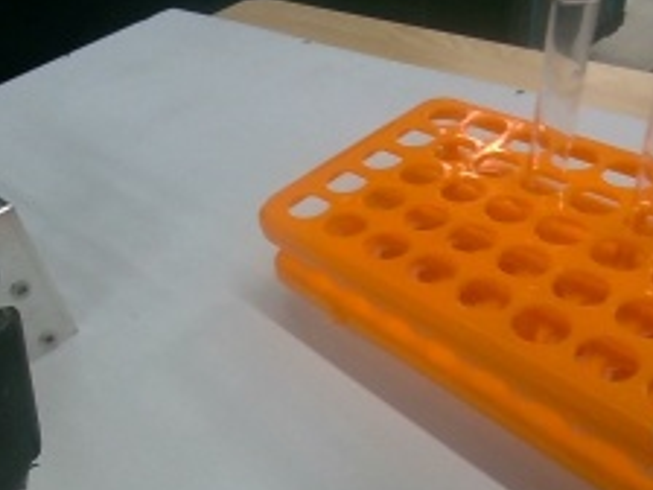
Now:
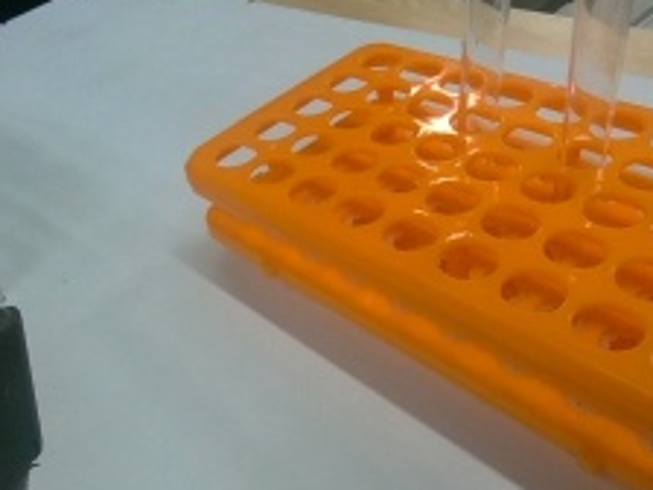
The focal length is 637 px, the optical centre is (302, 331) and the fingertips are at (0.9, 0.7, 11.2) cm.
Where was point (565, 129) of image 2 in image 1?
[636, 195]
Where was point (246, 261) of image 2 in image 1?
[313, 306]
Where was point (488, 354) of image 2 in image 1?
[555, 413]
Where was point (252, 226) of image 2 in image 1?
[320, 273]
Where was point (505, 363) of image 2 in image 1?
[572, 423]
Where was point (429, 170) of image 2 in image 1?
[498, 230]
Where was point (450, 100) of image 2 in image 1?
[517, 159]
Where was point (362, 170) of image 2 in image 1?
[432, 227]
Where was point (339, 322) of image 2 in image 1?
[400, 368]
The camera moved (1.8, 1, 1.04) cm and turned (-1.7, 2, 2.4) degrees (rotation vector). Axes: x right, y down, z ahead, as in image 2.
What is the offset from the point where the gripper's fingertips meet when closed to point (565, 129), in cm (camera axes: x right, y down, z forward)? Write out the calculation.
In image 1: (636, 195)
Lens distortion: small
With the camera's turn undone = (636, 195) rotated by (1.7, -2, -2.4) degrees = (604, 164)
Shift in x = 604 − 565 = 39 px
Pixels from centre = 604 − 302 = 302 px
Depth = (focal length × move right − pixels from centre × move ahead) / shift = (637 × 1.8 − 302 × 1.04) / 39 = (1146.6 − 314.08) / 39 = 832.52 / 39 = 21.3 cm
Right of the camera = (x − centre x) × depth / focal length = (565 − 302) × 21.3 / 637 = 8.8 cm
Down from the camera = (y − centre y) × depth / focal length = (129 − 331) × 21.3 / 637 = -6.8 cm
Offset = (right, down, depth) − fingertips = (8.8, -6.8, 21.3) − (0.9, 0.7, 11.2) = (7.9, -7.5, 10.1) cm
Would the fingertips close on that exact spot? no
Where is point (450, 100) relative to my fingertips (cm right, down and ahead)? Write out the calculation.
In image 1: (517, 159)
Lens distortion: small
With the camera's turn undone = (517, 159) rotated by (1.7, -2, -2.4) degrees = (487, 132)
Shift in x = 487 − 450 = 37 px
Pixels from centre = 487 − 302 = 185 px
Depth = (focal length × move right − pixels from centre × move ahead) / shift = (637 × 1.8 − 185 × 1.04) / 37 = (1146.6 − 192.4) / 37 = 954.2 / 37 = 25.8 cm
Right of the camera = (x − centre x) × depth / focal length = (450 − 302) × 25.8 / 637 = 6.0 cm
Down from the camera = (y − centre y) × depth / focal length = (100 − 331) × 25.8 / 637 = -9.4 cm
Offset = (right, down, depth) − fingertips = (6.0, -9.4, 25.8) − (0.9, 0.7, 11.2) = (5.1, -10.1, 14.6) cm
Would the fingertips close on that exact spot? no
